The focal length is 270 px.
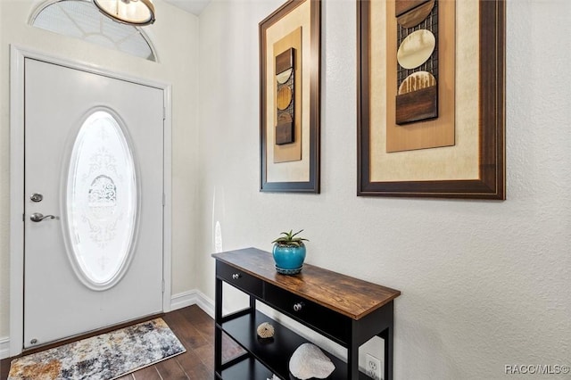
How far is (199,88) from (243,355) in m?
2.56

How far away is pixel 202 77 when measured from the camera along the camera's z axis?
113 inches

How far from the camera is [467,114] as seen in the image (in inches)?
39.7

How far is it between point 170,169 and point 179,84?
902 millimetres

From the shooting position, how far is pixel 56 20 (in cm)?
222

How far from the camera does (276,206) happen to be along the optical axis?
6.19ft

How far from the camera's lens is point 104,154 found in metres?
2.39

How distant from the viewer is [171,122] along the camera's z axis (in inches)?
109

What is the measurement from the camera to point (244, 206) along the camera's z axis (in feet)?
7.29

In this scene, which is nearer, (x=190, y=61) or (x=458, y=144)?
(x=458, y=144)

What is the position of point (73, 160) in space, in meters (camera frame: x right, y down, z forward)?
(-1.75, -0.25, 2.24)

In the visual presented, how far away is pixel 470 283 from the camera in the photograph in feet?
3.34

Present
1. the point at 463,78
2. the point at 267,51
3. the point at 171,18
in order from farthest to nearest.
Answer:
the point at 171,18 > the point at 267,51 > the point at 463,78

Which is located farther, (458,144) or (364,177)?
(364,177)

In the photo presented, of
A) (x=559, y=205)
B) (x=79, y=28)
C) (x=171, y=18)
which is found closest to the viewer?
(x=559, y=205)

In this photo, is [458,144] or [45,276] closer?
[458,144]

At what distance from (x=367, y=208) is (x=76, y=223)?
92.1 inches

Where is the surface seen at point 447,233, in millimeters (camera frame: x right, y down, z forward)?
(642, 172, 1074)

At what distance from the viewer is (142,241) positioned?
102 inches

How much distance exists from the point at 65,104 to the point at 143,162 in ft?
2.36

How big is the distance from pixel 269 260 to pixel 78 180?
1.81 metres

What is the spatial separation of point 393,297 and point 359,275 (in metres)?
0.23

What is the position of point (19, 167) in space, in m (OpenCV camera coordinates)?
(-1.98, -0.17, 2.01)
